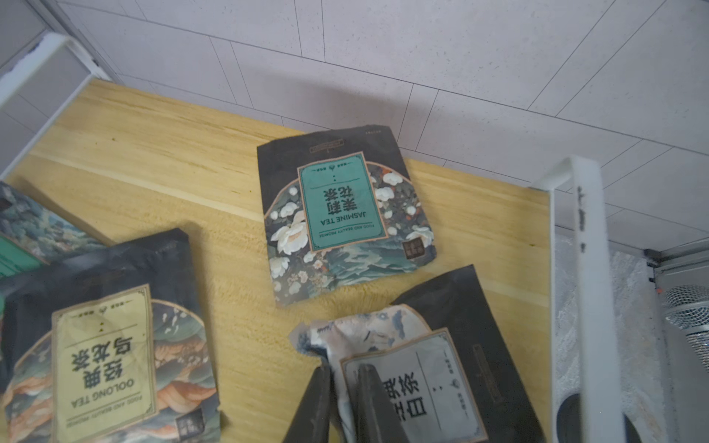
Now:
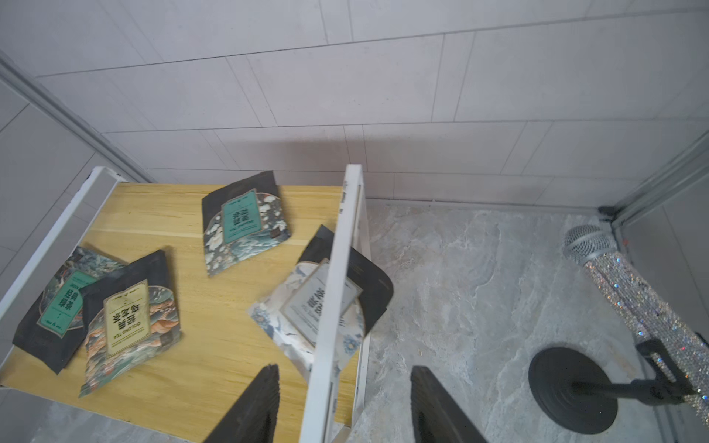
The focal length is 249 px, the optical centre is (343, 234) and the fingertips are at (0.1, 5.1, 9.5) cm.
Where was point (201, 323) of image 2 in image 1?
[262, 403]
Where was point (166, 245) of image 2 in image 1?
[188, 220]
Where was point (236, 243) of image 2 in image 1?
[338, 253]
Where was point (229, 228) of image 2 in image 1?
[318, 217]
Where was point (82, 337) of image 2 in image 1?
[2, 389]
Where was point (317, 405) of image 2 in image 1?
out of view
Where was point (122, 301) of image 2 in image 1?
[93, 325]
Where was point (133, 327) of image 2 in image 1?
[118, 389]
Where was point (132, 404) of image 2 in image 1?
out of view
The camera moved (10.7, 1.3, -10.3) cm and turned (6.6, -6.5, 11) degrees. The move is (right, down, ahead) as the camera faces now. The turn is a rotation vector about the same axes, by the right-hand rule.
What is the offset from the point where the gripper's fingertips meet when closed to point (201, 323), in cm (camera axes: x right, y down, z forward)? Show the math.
In image 1: (262, 403)
Lens distortion: small
With the camera's turn undone = (262, 403) rotated by (-6.6, 6.5, -11) degrees = (325, 455)
Shift in y = 455 - 323 = 132 px
Pixels from centre = 455 - 234 = 221 px
Depth = (focal length * move down - pixels from centre * move ahead) / shift = (249 * 1.3 - 221 * (-10.3)) / 132 = (323.7 - (-2276.3)) / 132 = 2600 / 132 = 19.7 cm
Right of the camera ~ -11.3 cm
Down from the camera ~ 6.6 cm
From the fingertips = (right, down, depth) - fingertips = (-11.3, 6.6, 19.7) - (0.1, 5.1, 9.5) = (-11.4, 1.5, 10.2) cm
Between the fingers? no
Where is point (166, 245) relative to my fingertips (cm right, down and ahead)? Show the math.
In image 1: (188, 220)
Lens distortion: small
With the camera's turn undone = (188, 220) rotated by (-6.6, 6.5, -11) degrees = (227, 274)
Shift in x = 227 - 166 = 61 px
Pixels from centre = 227 - 343 = -116 px
Depth = (focal length * move right - pixels from centre * move ahead) / shift = (249 * 10.7 - (-116) * (-10.3)) / 61 = (2664.3 - 1194.8) / 61 = 1469.5 / 61 = 24.1 cm
Right of the camera ~ -17.2 cm
Down from the camera ~ 0.9 cm
From the fingertips = (right, down, depth) - fingertips = (-17.2, 0.9, 24.1) - (0.1, 5.1, 9.5) = (-17.3, -4.2, 14.6) cm
Between the fingers? no
